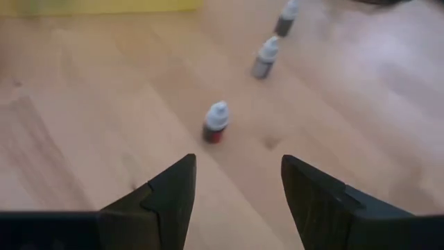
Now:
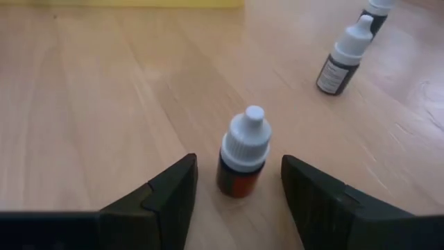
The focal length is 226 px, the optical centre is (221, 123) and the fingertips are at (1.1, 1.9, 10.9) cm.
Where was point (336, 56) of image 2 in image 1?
[261, 58]
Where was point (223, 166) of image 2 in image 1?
[207, 129]
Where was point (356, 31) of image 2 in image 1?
[270, 45]
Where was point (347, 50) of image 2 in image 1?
[266, 55]
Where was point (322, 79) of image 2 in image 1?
[254, 70]
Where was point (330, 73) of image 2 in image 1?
[258, 67]
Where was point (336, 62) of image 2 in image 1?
[261, 61]
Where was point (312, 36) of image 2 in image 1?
[249, 33]
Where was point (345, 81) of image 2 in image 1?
[268, 70]
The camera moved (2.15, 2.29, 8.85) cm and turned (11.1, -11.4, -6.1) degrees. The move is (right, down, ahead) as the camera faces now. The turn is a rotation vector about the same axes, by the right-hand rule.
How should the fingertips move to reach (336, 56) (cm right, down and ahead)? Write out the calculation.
In image 1: (261, 58)
Lens distortion: small
Without the rotation = (261, 58) rotated by (-11.1, 11.4, 6.1) degrees = (312, 108)
Parallax in y = 108 - 56 = 52 px
Pixels from centre = 108 - 123 = -15 px
Depth = (focal length * move down - pixels from centre * move ahead) / parallax = (226 * 2.29 - (-15) * 8.85) / 52 = (517.54 - (-132.75)) / 52 = 650.29 / 52 = 12.5 cm
Right of the camera ≈ 6.5 cm
Down from the camera ≈ -3.8 cm
From the fingertips = (right, down, depth) - fingertips = (6.5, -3.8, 12.5) - (1.1, 1.9, 10.9) = (5.4, -5.7, 1.6) cm
If I closed now, would that point be between the fingertips? no
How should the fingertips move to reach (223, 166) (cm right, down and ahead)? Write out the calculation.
In image 1: (207, 129)
Lens distortion: small
Without the rotation = (207, 129) rotated by (-11.1, 11.4, 6.1) degrees = (249, 175)
Parallax in x = 249 - 223 = 26 px
Pixels from centre = 249 - 221 = 28 px
Depth = (focal length * move right - pixels from centre * move ahead) / parallax = (226 * 2.15 - 28 * 8.85) / 26 = (485.9 - 247.8) / 26 = 238.1 / 26 = 9.2 cm
Right of the camera = (x - centre x) * depth / focal length = (223 - 221) * 9.2 / 226 = 0.1 cm
Down from the camera = (y - centre y) * depth / focal length = (166 - 123) * 9.2 / 226 = 1.8 cm
From the fingertips = (right, down, depth) - fingertips = (0.1, 1.8, 9.2) - (1.1, 1.9, 10.9) = (-1.0, -0.1, -1.7) cm
If I closed now, would that point be between the fingertips? yes
